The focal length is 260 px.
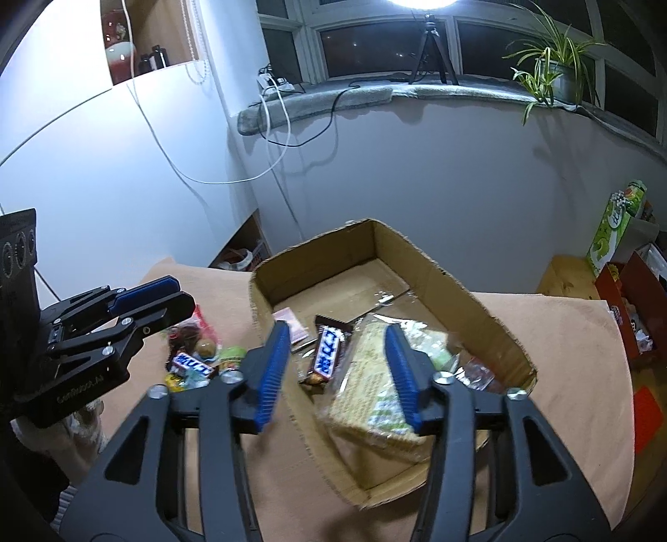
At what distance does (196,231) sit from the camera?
1.887ft

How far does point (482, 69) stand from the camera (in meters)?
0.810

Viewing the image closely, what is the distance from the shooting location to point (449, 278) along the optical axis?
221mm

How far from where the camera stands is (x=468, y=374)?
0.549 feet

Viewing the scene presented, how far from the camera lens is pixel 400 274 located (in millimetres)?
301

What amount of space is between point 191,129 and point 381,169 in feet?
1.604

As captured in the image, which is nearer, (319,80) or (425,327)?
(425,327)

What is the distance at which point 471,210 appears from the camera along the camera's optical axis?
59.0 cm

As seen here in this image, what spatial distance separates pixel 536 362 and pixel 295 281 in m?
0.295

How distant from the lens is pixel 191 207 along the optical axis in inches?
21.77

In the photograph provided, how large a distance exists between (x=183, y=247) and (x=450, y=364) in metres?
0.594

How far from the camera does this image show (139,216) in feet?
1.348

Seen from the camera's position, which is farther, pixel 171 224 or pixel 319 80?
pixel 319 80

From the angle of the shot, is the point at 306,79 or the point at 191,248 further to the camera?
the point at 306,79

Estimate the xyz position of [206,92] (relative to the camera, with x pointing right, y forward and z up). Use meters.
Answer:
(-0.340, 0.508, 0.452)

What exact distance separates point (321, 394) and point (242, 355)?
9.8 cm

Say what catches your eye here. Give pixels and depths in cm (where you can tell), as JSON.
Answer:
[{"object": "open cardboard box", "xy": [421, 254], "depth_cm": 25.1}, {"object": "large wafer pack", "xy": [371, 400], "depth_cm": 17.5}, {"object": "brown chocolate bar", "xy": [327, 350], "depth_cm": 23.1}, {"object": "pink candy", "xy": [292, 327]}]

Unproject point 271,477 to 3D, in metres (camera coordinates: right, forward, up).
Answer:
(-0.057, 0.164, -0.191)
